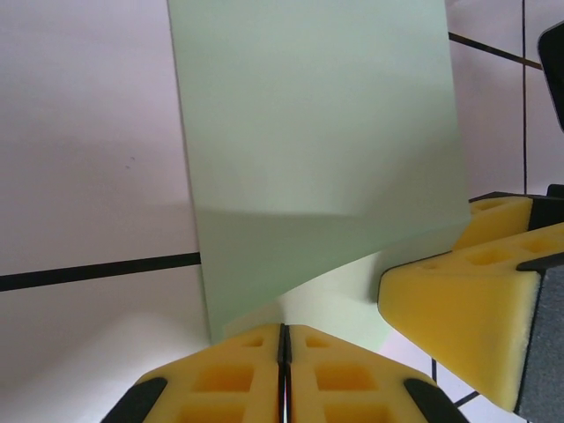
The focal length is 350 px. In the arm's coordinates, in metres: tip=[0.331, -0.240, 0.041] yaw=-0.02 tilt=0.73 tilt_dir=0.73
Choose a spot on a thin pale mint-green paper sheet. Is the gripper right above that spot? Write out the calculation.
Thin pale mint-green paper sheet: at (323, 149)
Where the gripper would land: (234, 312)
Gap right in the image ≈ 0.038 m
Gap up in the image ≈ 0.061 m
Image right, in the arm's axes = (cos(yaw), sin(yaw)) = (cos(-0.02), sin(-0.02)) = (1.000, -0.020)
Image up, in the arm's axes = (-sin(yaw), cos(yaw)) = (0.020, 1.000)
Move = gap right * image right + gap up * image up = 0.038 * (1.000, -0.020) + 0.061 * (0.020, 1.000) = (0.039, 0.060) m
New position = tip + move = (0.331, -0.240) + (0.039, 0.060) = (0.370, -0.180) m
Length of the move = sqrt(0.039^2 + 0.060^2) = 0.072 m
Lined up (within 0.02 m)? 0.072 >= 0.02, so no
